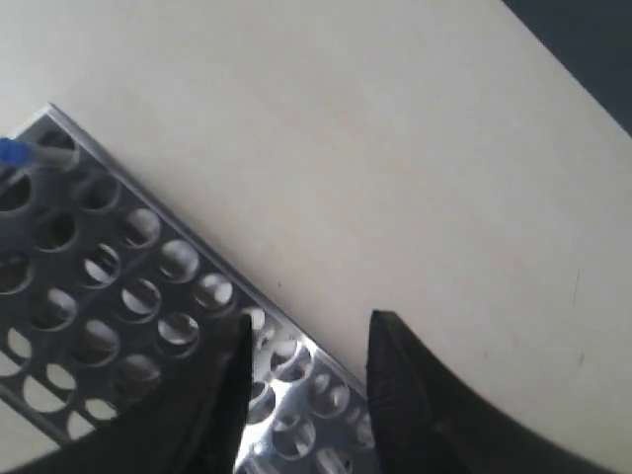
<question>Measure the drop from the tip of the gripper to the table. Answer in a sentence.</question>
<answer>To bring its tips level with the table, the hand must descend 8 in.</answer>
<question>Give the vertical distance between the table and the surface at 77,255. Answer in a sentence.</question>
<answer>Relative to the table, the height of the surface at 77,255 is 3 in.</answer>
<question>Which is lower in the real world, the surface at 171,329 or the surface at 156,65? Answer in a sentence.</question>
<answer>Of the surface at 171,329 and the surface at 156,65, the surface at 156,65 is lower.</answer>
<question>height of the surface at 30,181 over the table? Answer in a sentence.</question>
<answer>Relative to the table, the height of the surface at 30,181 is 3 in.</answer>
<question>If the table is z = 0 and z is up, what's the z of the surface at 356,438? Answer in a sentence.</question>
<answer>Measured up from the table, the surface at 356,438 is at 3 in.</answer>
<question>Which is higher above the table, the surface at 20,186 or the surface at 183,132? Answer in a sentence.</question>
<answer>Of the surface at 20,186 and the surface at 183,132, the surface at 20,186 is higher.</answer>
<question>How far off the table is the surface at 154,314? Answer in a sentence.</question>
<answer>The surface at 154,314 is 3 in above the table.</answer>
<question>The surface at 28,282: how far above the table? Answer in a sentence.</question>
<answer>The surface at 28,282 is 3 in above the table.</answer>
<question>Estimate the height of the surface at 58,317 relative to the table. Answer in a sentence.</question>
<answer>The surface at 58,317 is 3 in above the table.</answer>
